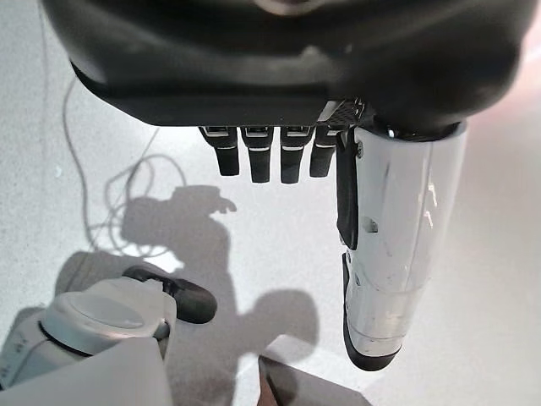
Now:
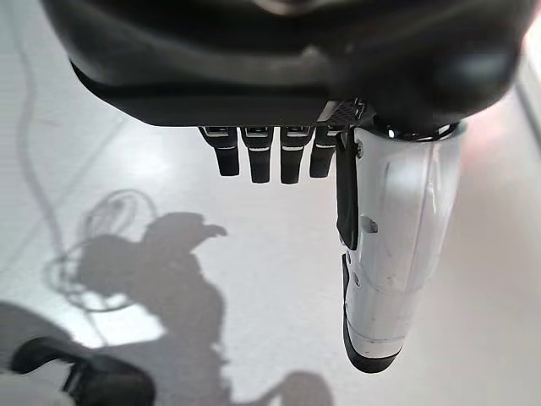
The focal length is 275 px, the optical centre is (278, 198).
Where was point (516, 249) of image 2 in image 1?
out of view
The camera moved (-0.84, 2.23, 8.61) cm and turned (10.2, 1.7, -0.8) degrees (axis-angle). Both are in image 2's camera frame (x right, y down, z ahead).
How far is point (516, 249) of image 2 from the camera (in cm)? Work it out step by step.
Same point in image 1: out of view, so can't triangulate
Depth ≈ 94.5 cm
